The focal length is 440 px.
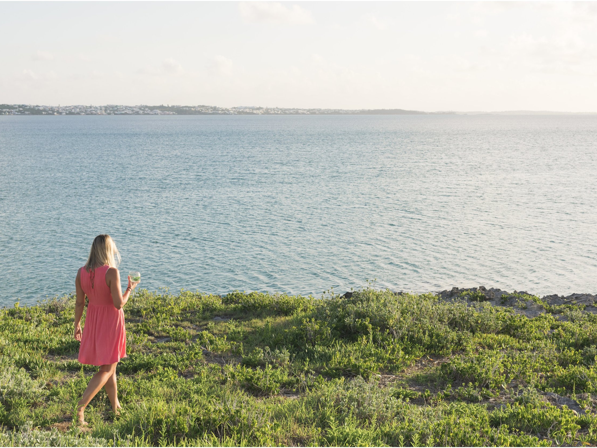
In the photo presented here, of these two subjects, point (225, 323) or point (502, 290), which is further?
point (502, 290)

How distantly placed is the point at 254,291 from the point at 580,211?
3023 cm

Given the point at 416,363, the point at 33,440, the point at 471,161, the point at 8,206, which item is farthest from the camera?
the point at 471,161

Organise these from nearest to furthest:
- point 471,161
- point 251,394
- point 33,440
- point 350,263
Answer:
point 33,440
point 251,394
point 350,263
point 471,161

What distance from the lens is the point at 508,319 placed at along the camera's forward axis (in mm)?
10612

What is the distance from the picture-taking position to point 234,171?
6142cm

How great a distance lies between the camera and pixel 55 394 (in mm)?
6712

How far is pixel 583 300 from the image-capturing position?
15.8 meters

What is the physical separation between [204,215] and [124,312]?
24.0 meters

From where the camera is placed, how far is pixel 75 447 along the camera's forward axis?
15.6 feet

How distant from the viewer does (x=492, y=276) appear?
23.0m

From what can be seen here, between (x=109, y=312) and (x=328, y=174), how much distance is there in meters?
53.4

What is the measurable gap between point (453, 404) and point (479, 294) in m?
9.79

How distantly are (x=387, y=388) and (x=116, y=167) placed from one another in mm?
65820

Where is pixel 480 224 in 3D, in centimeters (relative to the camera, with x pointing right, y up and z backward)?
(1356, -4, -3301)

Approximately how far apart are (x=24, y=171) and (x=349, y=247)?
51290 millimetres

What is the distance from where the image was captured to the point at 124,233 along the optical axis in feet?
100

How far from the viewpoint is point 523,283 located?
870 inches

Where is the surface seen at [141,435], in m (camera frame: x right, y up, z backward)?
(-1.93, -2.59, -5.47)

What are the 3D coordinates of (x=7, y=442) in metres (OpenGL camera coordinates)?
(-3.23, -2.42, -4.96)

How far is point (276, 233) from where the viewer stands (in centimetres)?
3087

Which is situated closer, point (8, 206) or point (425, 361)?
point (425, 361)

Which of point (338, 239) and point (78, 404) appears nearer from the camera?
point (78, 404)
